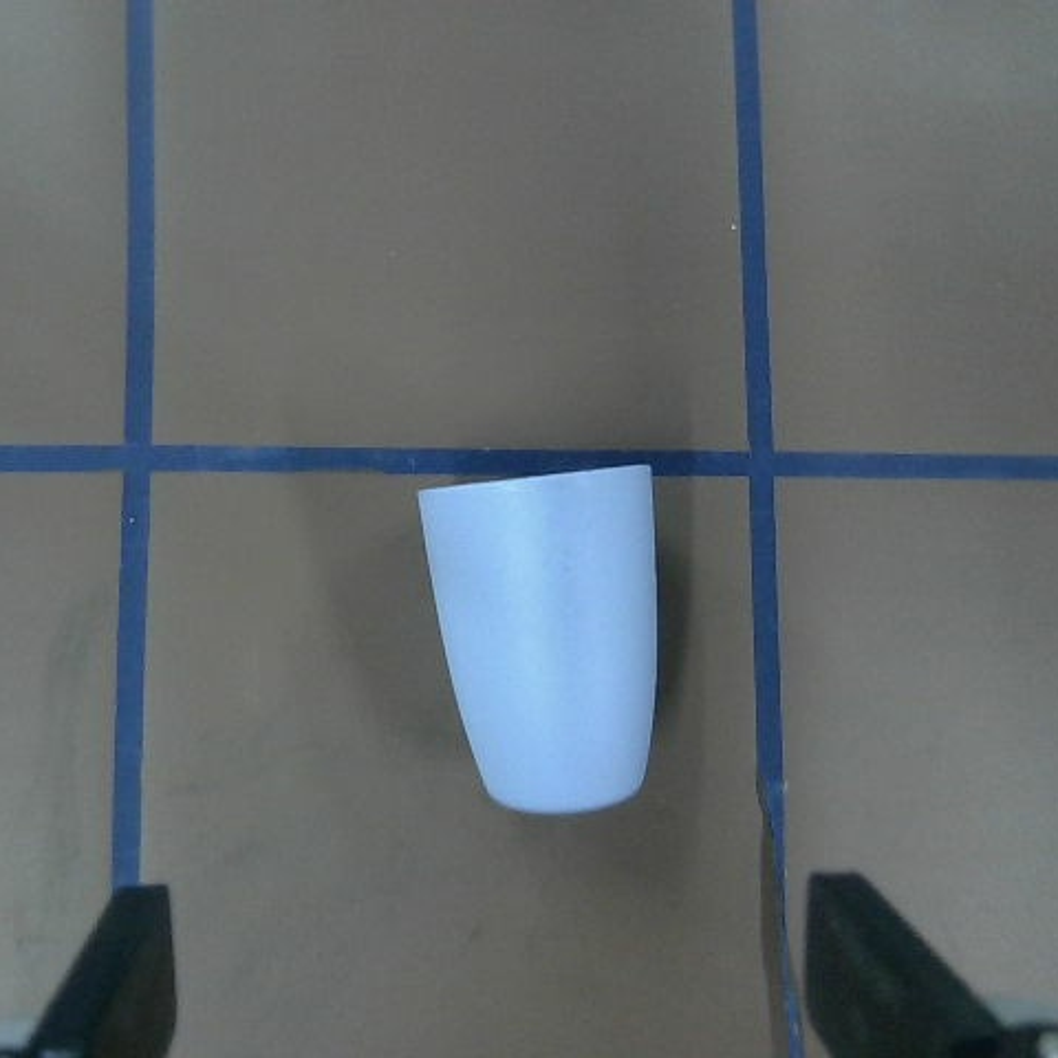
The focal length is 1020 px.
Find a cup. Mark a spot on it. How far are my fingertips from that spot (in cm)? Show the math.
Where the fingertips would meet: pixel (481, 901), depth ≈ 16.0 cm
Cup: pixel (541, 560), depth ≈ 31.6 cm
Ahead = object depth − fingertip depth = 31.6 − 16.0 = 15.6 cm
Right of the fingertips ≈ 3.0 cm
Down from the fingertips ≈ -4.9 cm
Distance = √(ahead² + right² + down²) = √(15.6² + 3.0² + (-4.9)²) = 16.6 cm
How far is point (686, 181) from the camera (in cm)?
39.9
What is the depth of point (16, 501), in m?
0.369
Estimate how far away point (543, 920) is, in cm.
37.6
